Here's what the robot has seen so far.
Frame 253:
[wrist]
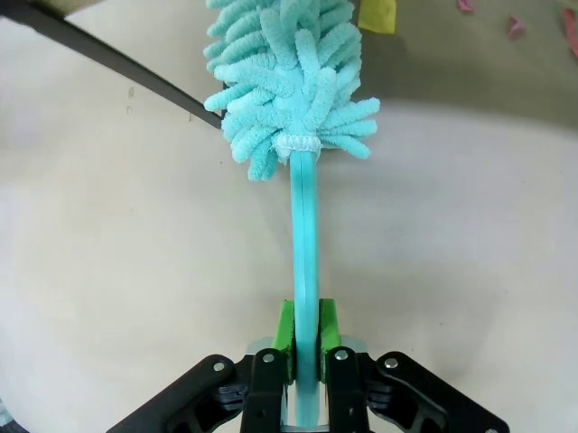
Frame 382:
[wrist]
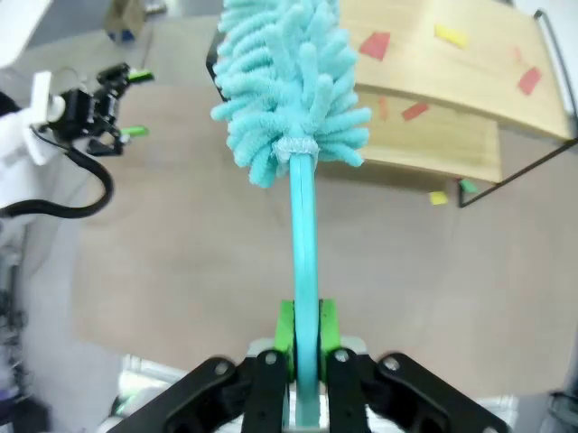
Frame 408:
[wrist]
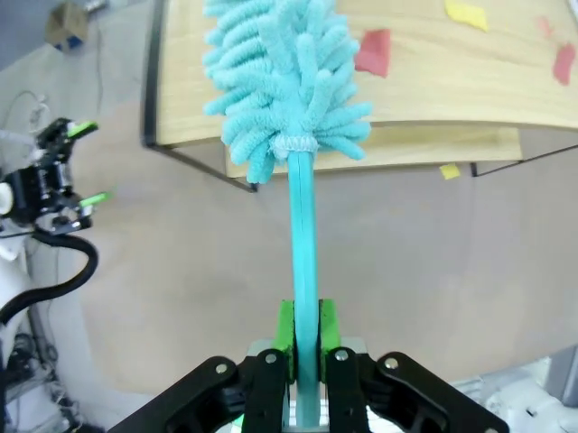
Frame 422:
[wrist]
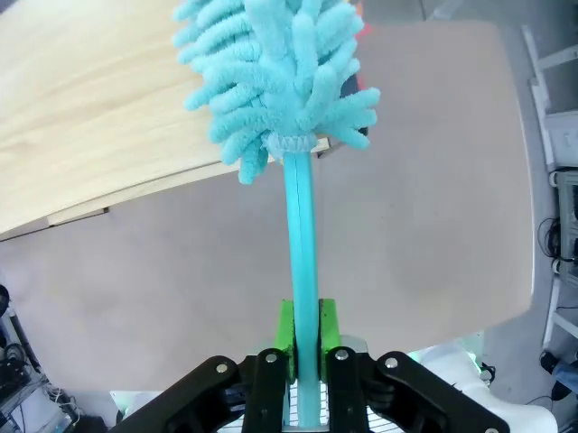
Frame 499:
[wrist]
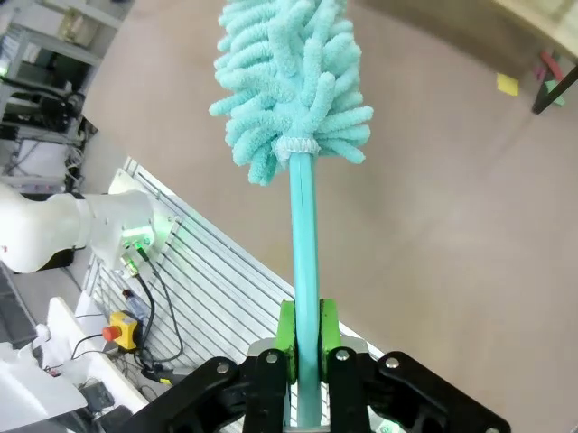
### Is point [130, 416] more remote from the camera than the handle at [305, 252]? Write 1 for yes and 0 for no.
1

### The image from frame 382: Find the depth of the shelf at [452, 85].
Approx. 26.8 centimetres

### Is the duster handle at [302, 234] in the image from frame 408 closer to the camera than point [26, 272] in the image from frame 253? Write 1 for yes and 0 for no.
1

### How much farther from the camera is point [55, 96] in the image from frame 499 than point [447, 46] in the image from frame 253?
135.6 centimetres

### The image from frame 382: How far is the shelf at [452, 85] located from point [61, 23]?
Approx. 299.7 centimetres

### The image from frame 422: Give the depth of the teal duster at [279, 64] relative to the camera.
Approx. 10.8 centimetres

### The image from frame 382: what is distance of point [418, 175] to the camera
Approx. 60.2 centimetres

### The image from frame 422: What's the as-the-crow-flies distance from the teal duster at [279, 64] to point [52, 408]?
Approx. 260.4 centimetres

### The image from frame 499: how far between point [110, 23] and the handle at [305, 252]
Approx. 221.7 centimetres

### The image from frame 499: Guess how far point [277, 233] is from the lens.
Approx. 46.8 centimetres

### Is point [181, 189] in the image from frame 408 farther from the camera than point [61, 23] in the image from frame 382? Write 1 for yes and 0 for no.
0

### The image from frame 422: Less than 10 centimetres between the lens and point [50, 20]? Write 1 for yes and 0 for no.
0

